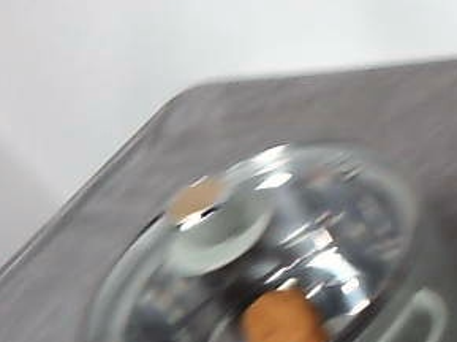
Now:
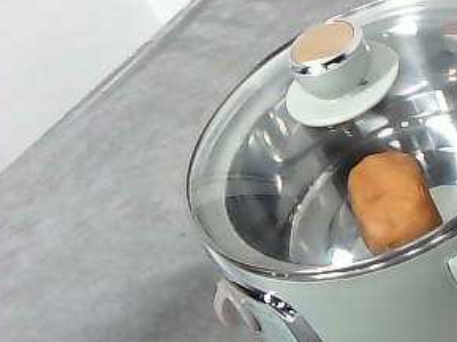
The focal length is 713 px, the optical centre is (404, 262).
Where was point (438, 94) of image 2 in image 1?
[321, 233]
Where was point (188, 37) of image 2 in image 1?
[86, 215]
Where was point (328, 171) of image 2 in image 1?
[227, 317]
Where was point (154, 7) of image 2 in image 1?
[51, 189]
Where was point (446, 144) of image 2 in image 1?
[334, 278]
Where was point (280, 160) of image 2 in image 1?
[180, 314]
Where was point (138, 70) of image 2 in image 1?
[39, 250]
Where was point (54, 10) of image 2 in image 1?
out of view
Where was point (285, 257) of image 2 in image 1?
out of view
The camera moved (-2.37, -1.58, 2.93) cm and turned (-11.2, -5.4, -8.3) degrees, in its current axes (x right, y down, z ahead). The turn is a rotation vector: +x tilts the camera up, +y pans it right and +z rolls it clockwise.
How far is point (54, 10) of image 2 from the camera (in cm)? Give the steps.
Match in image 1: out of view, so can't triangulate
Depth by eye ≈ 142.4 cm
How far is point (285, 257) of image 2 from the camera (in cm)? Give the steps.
Match in image 1: out of view, so can't triangulate
Depth by eye ≈ 47.5 cm
